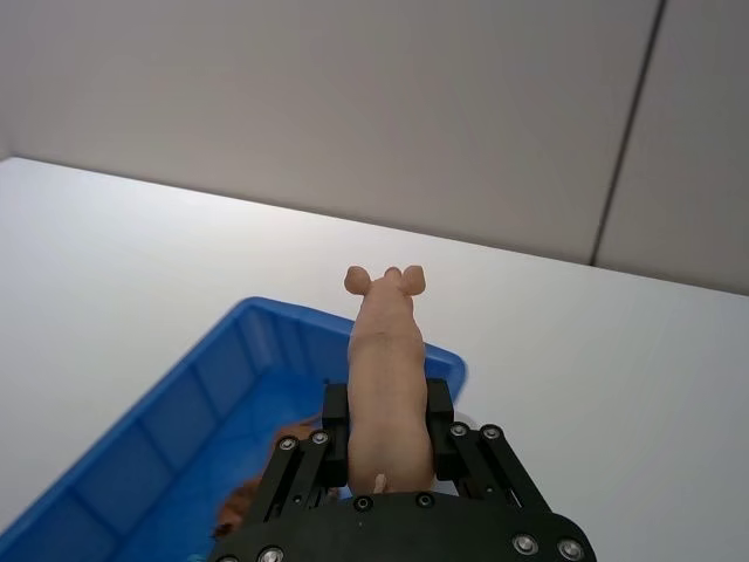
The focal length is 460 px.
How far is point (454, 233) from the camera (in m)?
0.515
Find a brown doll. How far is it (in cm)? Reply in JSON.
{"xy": [389, 441], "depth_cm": 14.4}
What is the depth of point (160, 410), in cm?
29.1
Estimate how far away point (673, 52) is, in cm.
33.6
